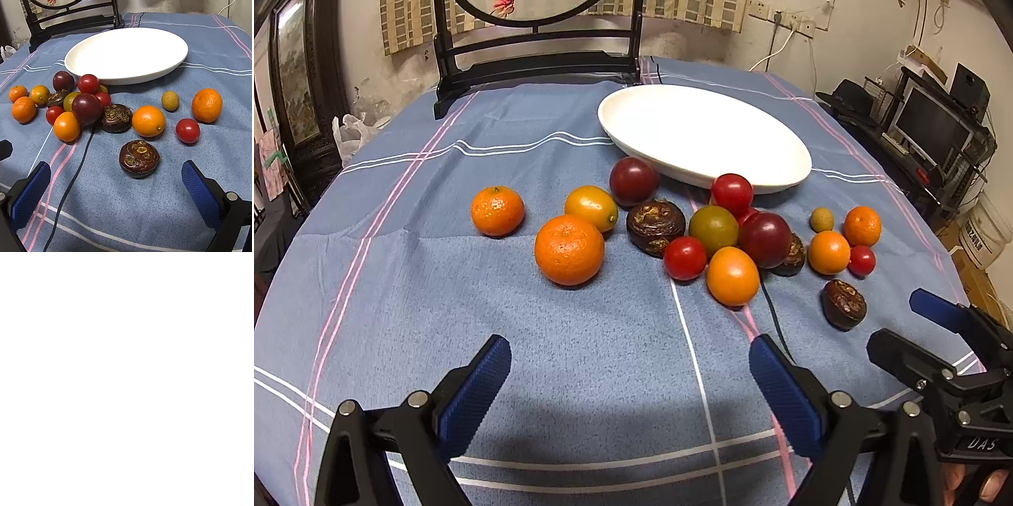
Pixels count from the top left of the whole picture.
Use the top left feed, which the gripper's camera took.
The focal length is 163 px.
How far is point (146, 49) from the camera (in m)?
0.349
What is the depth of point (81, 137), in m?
0.211
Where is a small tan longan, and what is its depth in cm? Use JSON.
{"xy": [169, 101], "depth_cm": 20.7}
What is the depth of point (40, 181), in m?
0.090
